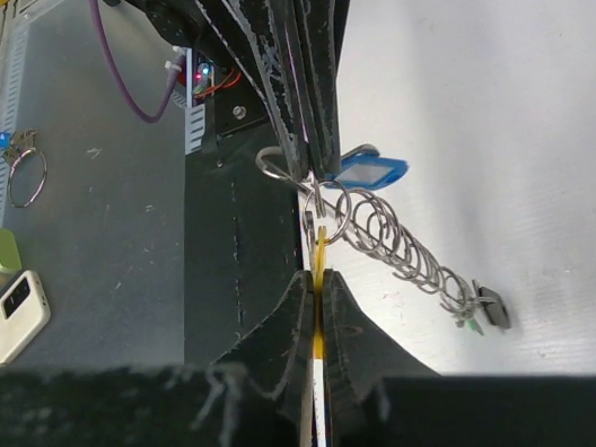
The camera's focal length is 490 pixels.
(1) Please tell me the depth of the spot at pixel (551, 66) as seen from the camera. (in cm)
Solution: About 35.7 cm
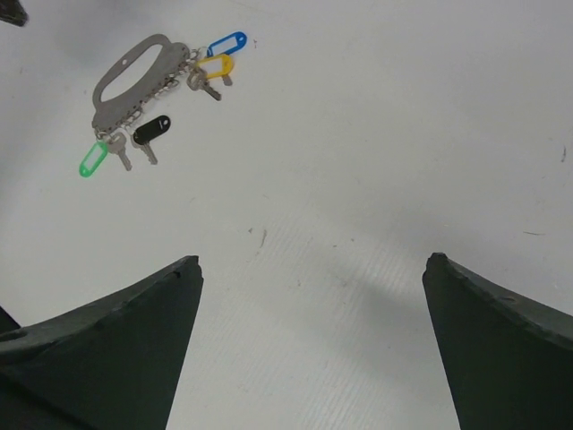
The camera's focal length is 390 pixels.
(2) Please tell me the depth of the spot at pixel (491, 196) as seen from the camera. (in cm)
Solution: About 30.6 cm
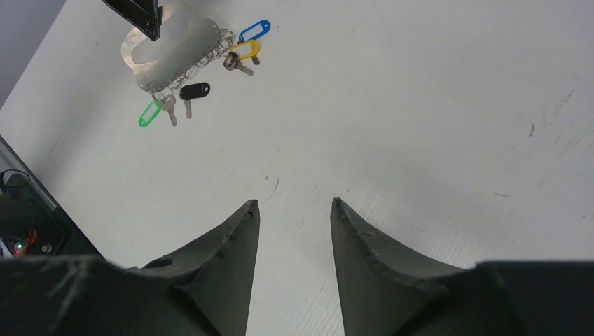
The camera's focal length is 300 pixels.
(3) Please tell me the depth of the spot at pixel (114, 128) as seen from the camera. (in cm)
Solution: About 48.4 cm
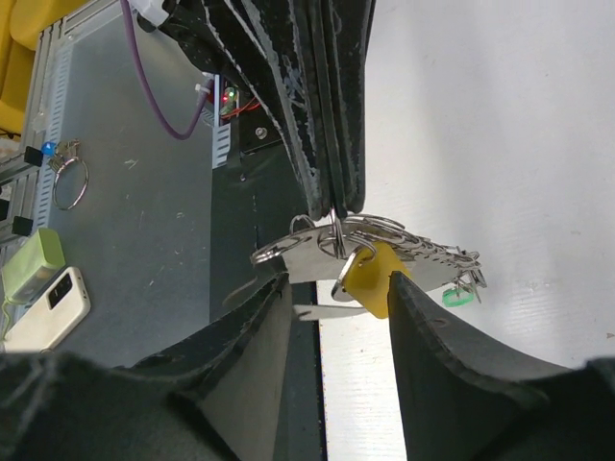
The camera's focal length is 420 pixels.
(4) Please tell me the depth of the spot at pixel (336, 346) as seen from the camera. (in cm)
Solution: About 37.8 cm
